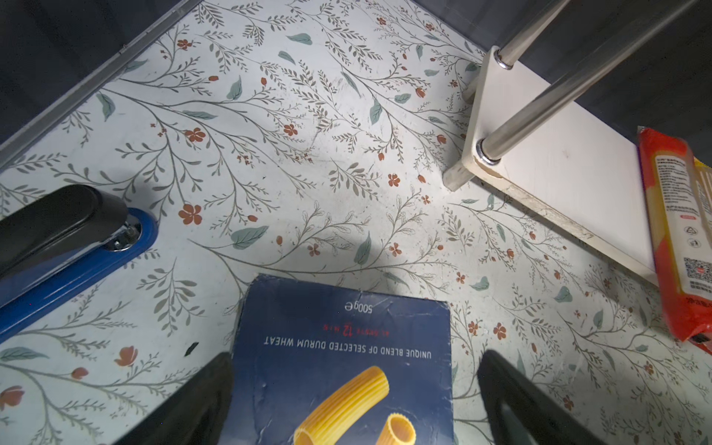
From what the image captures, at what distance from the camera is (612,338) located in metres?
0.327

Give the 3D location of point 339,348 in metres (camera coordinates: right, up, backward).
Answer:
(-0.011, -0.072, -0.154)

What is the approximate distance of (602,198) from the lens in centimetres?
30.4

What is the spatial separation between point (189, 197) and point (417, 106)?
11.63 inches

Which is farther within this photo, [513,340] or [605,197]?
[605,197]

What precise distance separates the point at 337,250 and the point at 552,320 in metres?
0.278

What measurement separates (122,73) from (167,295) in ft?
0.669

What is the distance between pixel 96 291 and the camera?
0.595 feet

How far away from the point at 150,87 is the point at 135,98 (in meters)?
0.017

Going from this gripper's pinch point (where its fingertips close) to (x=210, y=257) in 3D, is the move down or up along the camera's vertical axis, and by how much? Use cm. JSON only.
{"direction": "up", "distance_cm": 2.3}

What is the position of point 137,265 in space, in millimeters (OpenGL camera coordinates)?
(-170, -31, -194)

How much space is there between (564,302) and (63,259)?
484mm

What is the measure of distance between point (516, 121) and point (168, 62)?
34.2 centimetres

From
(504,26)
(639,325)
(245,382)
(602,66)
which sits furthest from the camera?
(504,26)

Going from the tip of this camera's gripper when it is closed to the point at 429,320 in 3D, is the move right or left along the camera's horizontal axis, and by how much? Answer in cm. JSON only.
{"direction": "right", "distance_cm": 5.1}

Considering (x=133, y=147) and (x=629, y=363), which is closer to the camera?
(x=133, y=147)

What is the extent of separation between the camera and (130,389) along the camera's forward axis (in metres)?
0.171

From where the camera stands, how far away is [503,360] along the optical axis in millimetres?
87

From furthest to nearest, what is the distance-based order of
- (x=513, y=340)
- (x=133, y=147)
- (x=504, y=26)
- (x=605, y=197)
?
(x=504, y=26)
(x=605, y=197)
(x=513, y=340)
(x=133, y=147)

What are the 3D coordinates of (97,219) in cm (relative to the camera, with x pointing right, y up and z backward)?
(-15.8, 0.2, -15.2)

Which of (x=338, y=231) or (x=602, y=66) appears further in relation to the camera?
(x=338, y=231)

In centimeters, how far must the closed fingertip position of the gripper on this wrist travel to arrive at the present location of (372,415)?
7.9

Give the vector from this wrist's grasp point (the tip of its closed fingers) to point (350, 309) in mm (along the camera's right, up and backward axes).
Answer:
(-3, -1, -68)

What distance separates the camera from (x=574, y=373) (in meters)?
0.290

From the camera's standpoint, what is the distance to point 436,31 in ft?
1.378

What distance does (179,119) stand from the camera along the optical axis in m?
0.239

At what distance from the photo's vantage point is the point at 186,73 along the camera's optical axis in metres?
0.256
